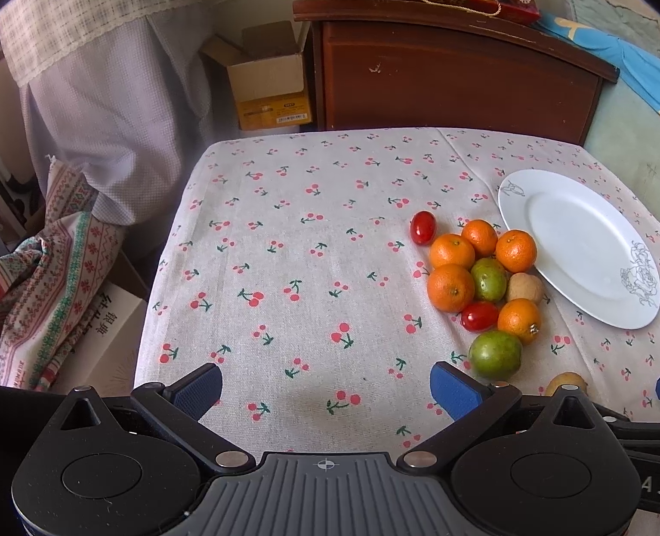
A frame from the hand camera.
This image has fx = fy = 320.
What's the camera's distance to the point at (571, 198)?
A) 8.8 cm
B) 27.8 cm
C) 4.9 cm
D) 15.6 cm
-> B
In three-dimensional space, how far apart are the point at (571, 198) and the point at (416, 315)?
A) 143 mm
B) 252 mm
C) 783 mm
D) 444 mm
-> B
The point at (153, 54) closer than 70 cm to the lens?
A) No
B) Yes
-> B
